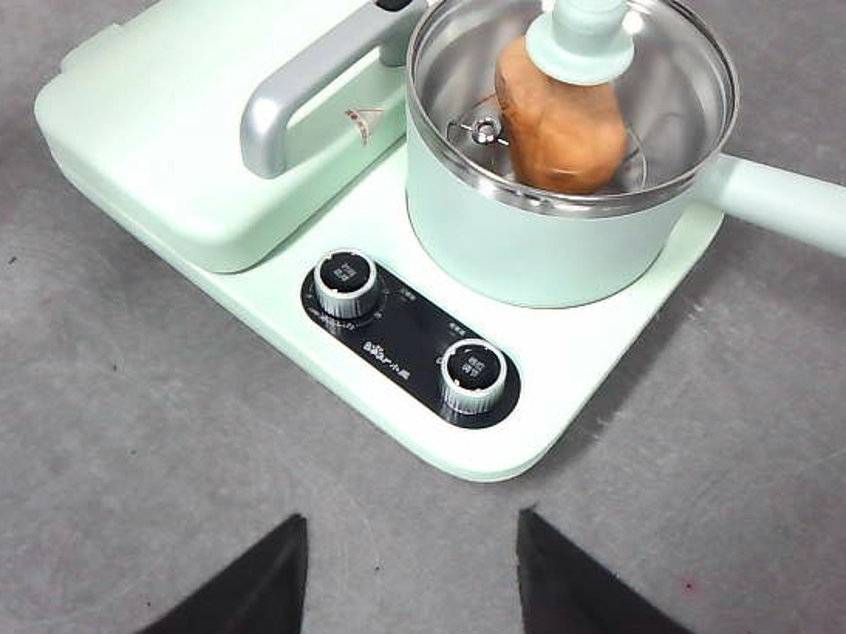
If you stood where the camera is, facing the same way, which way, left or right, would you turn your head to look straight at the orange-brown wrinkled potato?
Answer:
right
If a text caption were centered exactly between the orange-brown wrinkled potato and the lid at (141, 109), on which side of the caption would the lid be: left or right?
Answer:
left
If you stood where the camera is, facing the same way, which way, left or right, would you turn your head to look straight at the lid?
Answer:
left
